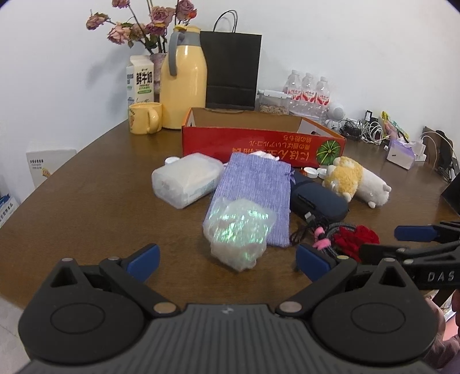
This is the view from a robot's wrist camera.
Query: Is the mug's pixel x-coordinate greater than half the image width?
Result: No.
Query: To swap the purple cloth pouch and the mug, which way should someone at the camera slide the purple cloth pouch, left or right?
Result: Left.
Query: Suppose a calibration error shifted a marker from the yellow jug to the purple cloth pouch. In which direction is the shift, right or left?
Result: Right.
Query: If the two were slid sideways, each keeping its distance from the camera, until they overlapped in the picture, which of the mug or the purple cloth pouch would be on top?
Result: The purple cloth pouch.
